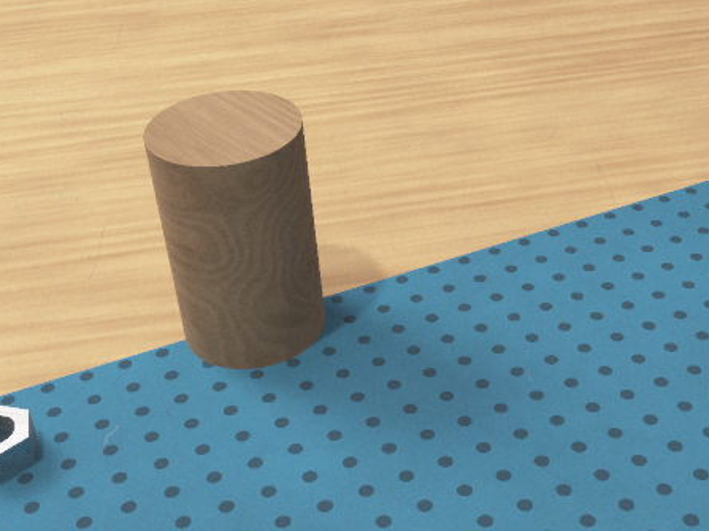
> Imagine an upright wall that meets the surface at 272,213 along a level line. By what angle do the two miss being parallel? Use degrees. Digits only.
0
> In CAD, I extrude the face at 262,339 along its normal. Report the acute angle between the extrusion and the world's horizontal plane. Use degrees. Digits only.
0
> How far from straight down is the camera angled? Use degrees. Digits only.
55
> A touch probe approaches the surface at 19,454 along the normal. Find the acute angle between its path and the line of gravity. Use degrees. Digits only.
89
